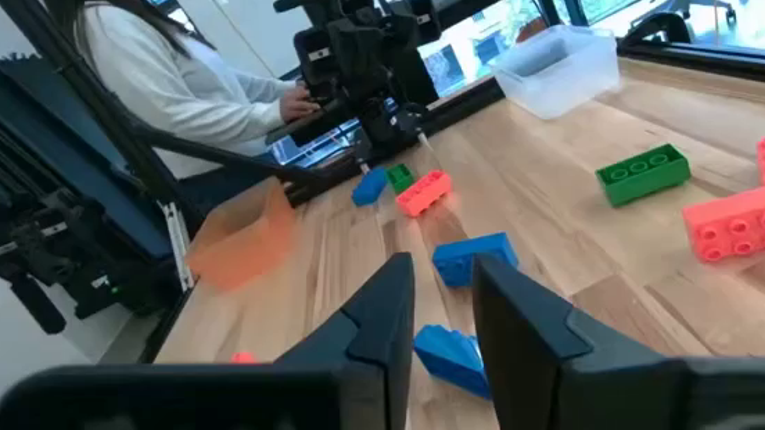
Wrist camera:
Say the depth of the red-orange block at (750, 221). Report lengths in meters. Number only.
0.267
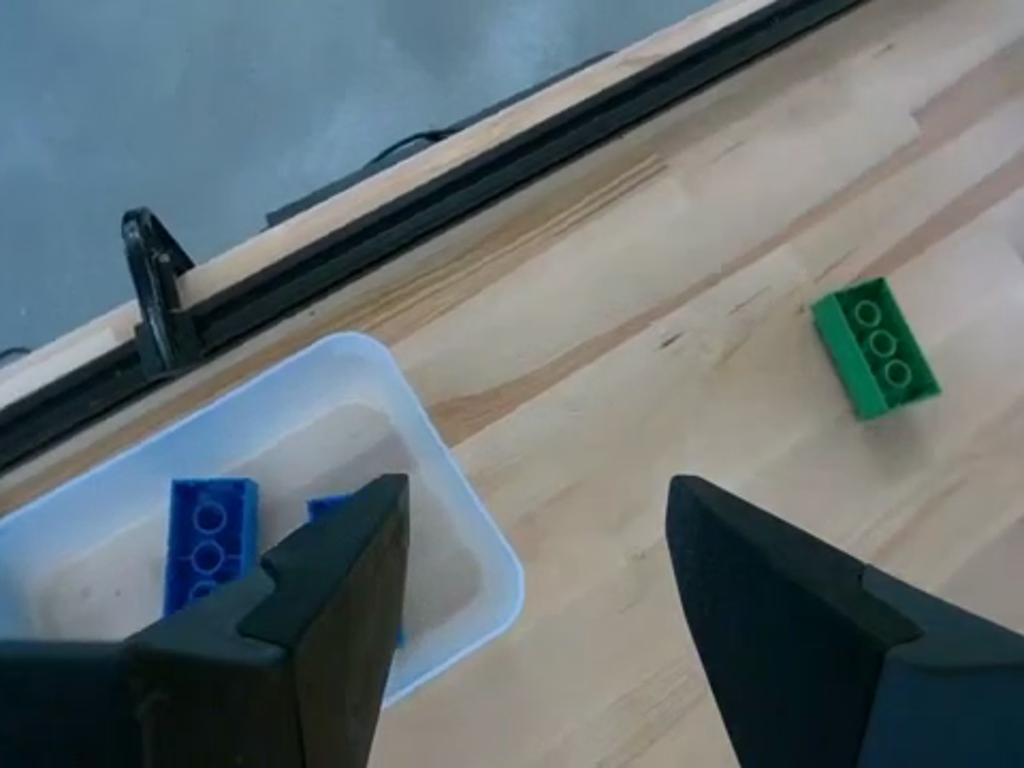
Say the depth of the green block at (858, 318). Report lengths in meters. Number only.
0.336
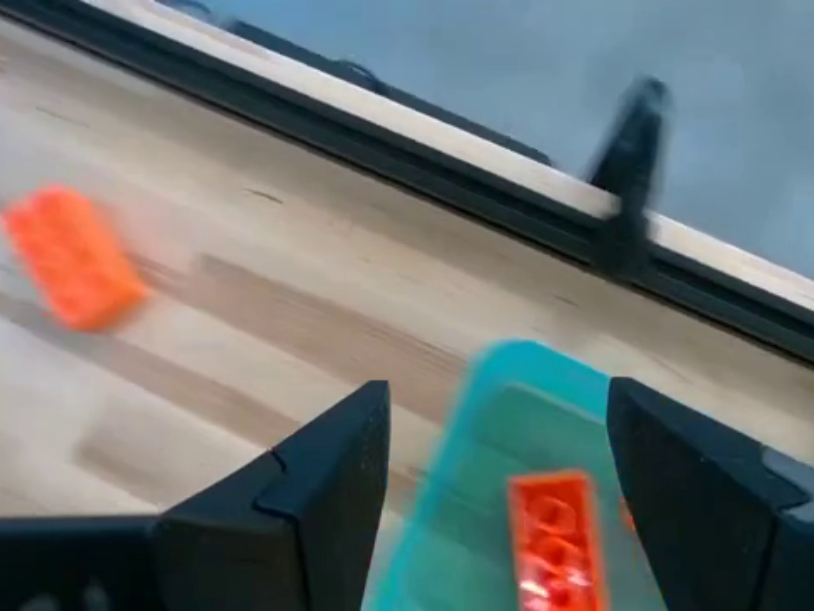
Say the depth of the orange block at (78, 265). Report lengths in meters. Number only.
0.251
